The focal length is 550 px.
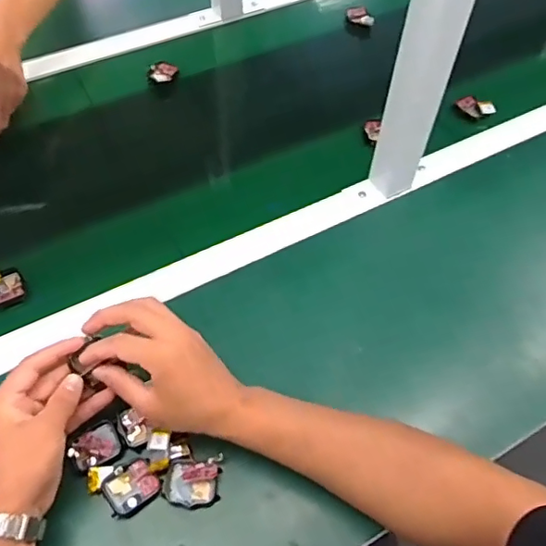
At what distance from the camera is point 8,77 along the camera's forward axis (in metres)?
0.669

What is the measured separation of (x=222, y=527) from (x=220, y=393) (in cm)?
11.9

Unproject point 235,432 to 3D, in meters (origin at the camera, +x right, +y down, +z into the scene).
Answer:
(-0.030, 0.126, 0.431)

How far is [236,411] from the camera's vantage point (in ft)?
1.426

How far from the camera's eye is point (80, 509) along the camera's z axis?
45.4 cm

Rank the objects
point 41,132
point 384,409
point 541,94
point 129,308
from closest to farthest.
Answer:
point 129,308
point 384,409
point 41,132
point 541,94

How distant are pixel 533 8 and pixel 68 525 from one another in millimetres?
1443

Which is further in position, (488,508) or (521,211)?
(521,211)

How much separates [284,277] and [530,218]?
0.292 meters

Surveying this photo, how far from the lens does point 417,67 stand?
53.0 cm

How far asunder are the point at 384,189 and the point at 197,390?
1.153 ft

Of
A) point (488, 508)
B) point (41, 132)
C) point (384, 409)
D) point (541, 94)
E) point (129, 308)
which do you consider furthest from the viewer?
point (541, 94)

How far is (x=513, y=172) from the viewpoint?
0.672 meters

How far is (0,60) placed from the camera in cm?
68.1

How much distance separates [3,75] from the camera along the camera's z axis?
0.662 meters

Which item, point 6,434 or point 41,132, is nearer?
point 6,434

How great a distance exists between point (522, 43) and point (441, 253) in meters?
1.033

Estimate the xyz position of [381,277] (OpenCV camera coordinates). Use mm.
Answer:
(119, 5, 599)

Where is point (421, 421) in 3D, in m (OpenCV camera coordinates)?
(0.152, 0.152, 0.559)

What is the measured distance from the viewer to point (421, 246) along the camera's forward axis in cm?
61.1

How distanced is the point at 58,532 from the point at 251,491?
15.9 centimetres

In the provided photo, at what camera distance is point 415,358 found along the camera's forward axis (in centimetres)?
57.3

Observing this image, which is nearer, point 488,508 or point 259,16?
point 488,508
